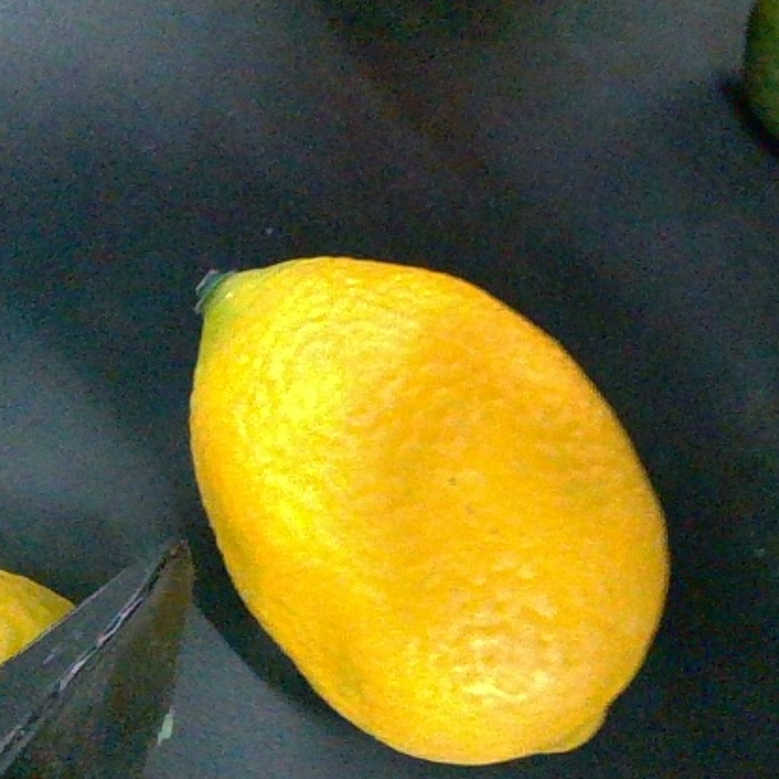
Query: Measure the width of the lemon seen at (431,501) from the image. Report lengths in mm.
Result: 62 mm
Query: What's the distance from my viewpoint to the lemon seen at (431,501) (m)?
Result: 0.093 m
